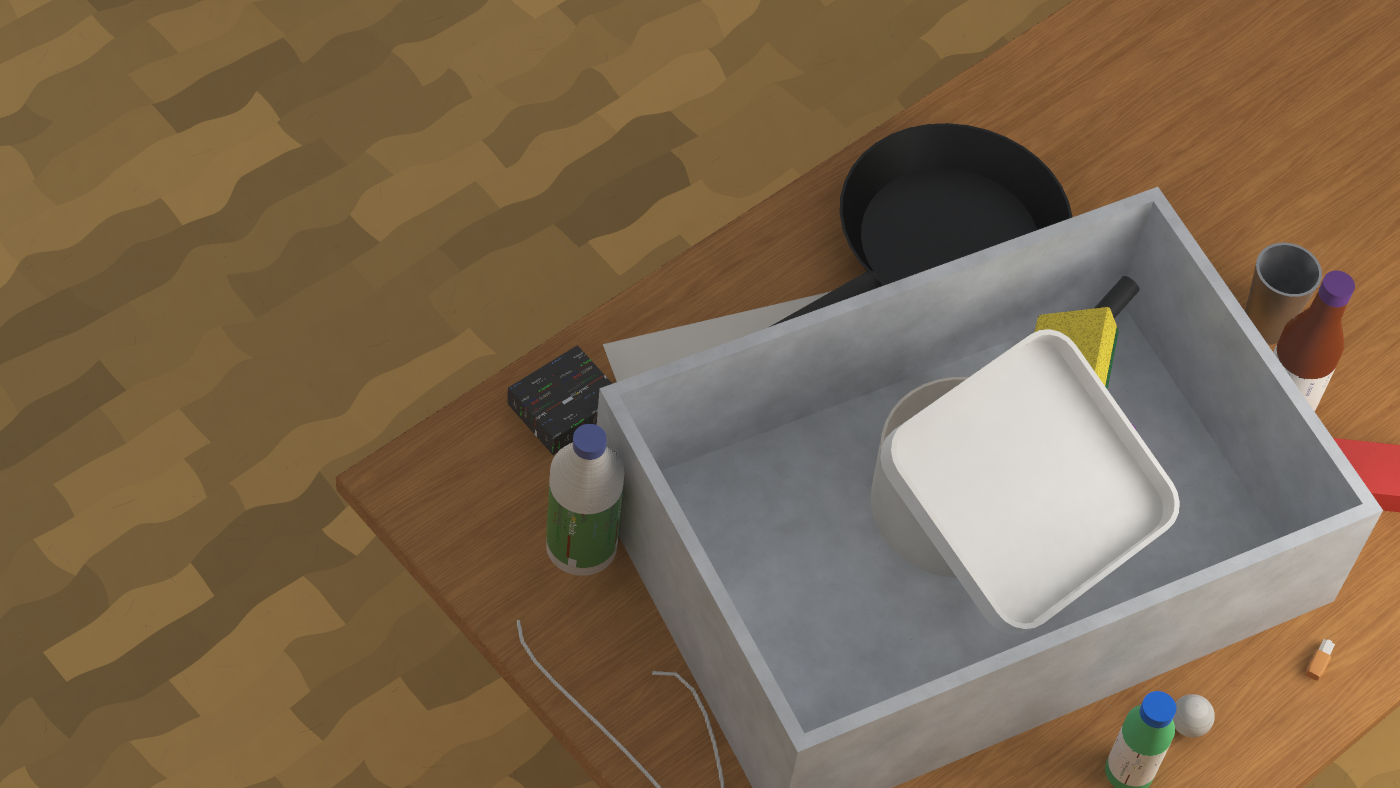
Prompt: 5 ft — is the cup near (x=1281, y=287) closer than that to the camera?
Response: nope

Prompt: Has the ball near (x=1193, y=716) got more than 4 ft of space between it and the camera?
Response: yep

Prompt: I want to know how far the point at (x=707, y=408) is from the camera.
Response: 8.7 ft

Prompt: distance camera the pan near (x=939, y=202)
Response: 9.6 ft

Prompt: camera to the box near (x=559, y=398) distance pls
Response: 8.9 ft

